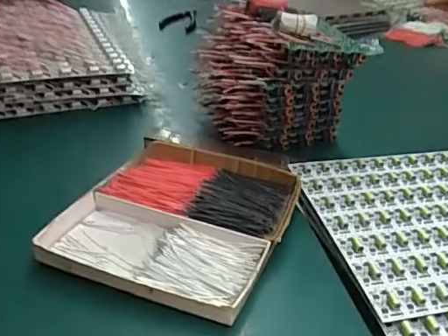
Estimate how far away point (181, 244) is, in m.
0.492
